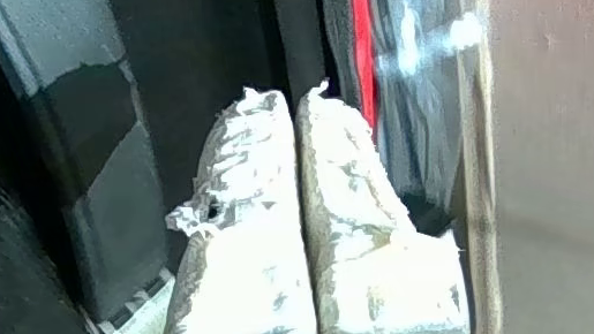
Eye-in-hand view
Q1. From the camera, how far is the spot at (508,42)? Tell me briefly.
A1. Roughly 50.4 centimetres from the viewpoint.

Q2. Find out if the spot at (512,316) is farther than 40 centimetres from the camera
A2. yes

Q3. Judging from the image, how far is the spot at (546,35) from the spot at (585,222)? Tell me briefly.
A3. It's about 15.3 centimetres.

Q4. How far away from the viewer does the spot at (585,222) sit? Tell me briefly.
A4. About 55.7 centimetres.

